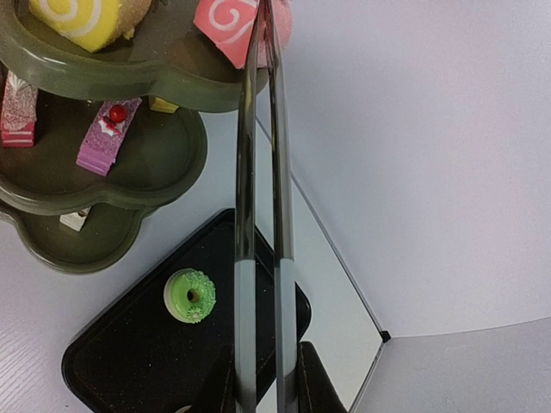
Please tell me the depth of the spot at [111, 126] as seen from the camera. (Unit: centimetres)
18.8 cm
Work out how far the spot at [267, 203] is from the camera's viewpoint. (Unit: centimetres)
52.6 cm
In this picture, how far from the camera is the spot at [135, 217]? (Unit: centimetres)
34.6 cm
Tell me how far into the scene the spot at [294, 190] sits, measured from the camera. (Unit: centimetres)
58.8 cm
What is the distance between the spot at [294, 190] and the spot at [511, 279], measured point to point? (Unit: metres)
0.485 m
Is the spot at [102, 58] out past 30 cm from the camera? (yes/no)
No
